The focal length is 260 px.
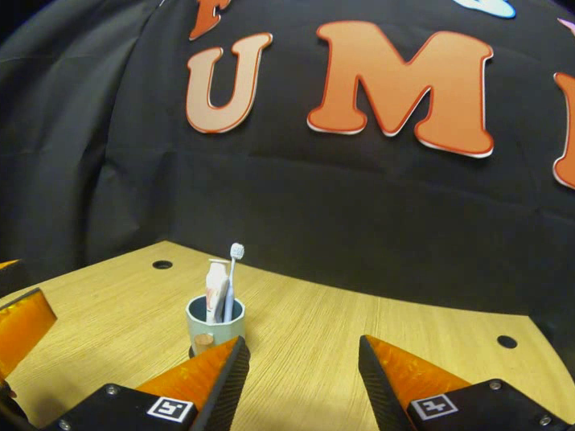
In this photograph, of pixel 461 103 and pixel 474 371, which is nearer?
pixel 474 371

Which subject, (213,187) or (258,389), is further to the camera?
(213,187)

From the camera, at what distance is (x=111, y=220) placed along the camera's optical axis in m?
0.668

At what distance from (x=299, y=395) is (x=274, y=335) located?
0.147 meters

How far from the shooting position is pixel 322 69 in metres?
0.440

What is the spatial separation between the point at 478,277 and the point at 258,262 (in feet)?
1.683

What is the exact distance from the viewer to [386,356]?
103mm

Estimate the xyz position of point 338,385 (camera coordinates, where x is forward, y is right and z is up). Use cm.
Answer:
(28.3, 7.1, -27.2)

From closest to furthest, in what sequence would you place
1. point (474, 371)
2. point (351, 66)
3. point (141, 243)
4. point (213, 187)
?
point (474, 371)
point (351, 66)
point (213, 187)
point (141, 243)

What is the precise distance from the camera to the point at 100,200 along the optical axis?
0.684 meters

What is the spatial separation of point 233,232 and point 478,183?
56.1 cm

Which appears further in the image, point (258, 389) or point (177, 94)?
point (177, 94)

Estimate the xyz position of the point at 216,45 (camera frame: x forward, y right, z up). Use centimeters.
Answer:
(52.8, -19.6, 52.6)

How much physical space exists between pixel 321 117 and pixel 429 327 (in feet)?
1.721

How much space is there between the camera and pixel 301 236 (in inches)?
21.94

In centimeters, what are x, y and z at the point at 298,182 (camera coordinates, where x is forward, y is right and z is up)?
(52.7, 2.3, 7.6)

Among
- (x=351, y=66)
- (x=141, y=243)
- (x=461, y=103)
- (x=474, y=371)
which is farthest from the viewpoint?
(x=141, y=243)

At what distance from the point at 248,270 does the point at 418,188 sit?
1.541ft

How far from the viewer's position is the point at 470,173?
0.367 meters

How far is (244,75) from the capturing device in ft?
1.688

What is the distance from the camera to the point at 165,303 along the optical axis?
45.6 centimetres

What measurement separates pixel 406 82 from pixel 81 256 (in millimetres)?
1016

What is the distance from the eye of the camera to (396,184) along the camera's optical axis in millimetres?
440
